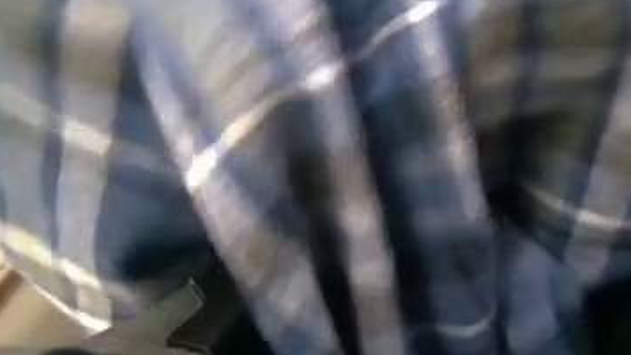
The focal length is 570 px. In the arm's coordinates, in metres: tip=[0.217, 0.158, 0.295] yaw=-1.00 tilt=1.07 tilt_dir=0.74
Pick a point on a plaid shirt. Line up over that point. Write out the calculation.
Plaid shirt: pixel (364, 55)
Spot straight below the gripper: (449, 241)
Error right in the picture ≈ 0.004 m
Error up in the picture ≈ -0.007 m (as if seen from straight overhead; perspective puts the point's pixel above the landing spot)
Picture right, in the arm's axes = (cos(yaw), sin(yaw)) = (cos(-1.00), sin(-1.00)) = (0.540, -0.841)
Picture up, in the arm's axes = (-sin(yaw), cos(yaw)) = (0.841, 0.540)
Move = error right · picture right + error up · picture up = 0.004 · (0.540, -0.841) + (-0.007) · (0.841, 0.540) = (-0.004, -0.007) m
Target = tip + move = (0.217, 0.158) + (-0.004, -0.007) = (0.213, 0.151) m
Distance to move = √((-0.004)² + (-0.007)²) = 0.008 m
Lined up before the move (within 0.02 m)? 0.008 < 0.02, so yes
